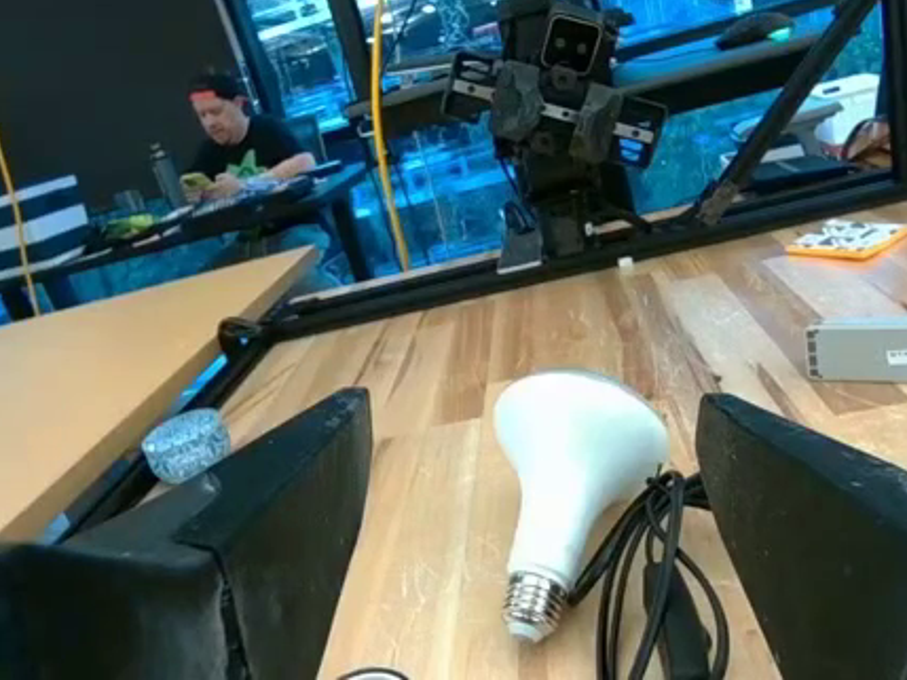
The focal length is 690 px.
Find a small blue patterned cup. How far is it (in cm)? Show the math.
Position in the image: (187, 444)
Endpoints: (149, 464), (225, 426)
Size in pixels = sqrt((225 - 149)^2 + (464 - 426)^2) = 85 px
Real size: about 6.4 cm
Depth = focal length * real size / size in pixels = 690 * 6.4 / 85 = 52.0 cm
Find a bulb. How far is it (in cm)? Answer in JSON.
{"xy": [582, 438], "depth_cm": 33.5}
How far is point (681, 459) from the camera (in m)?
0.405
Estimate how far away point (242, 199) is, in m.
2.343
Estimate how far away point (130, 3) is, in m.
2.557
